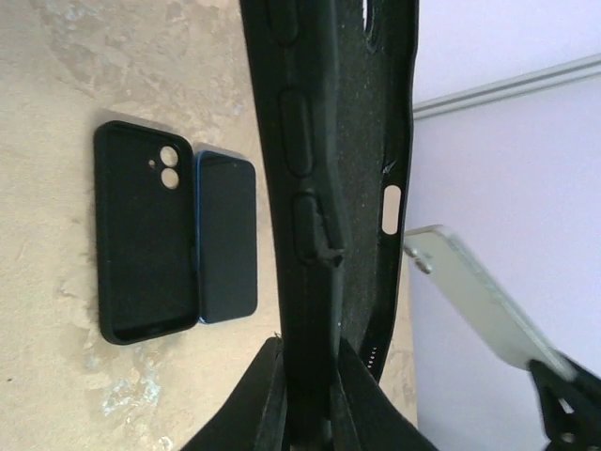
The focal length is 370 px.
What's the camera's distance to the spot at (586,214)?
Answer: 639 mm
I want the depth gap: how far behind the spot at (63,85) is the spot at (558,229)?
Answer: 432 mm
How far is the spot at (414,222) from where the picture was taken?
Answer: 808 mm
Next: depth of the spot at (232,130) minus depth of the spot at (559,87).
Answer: -316 mm
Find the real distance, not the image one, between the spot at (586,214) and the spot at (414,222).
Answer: 305 mm
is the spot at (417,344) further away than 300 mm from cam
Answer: yes
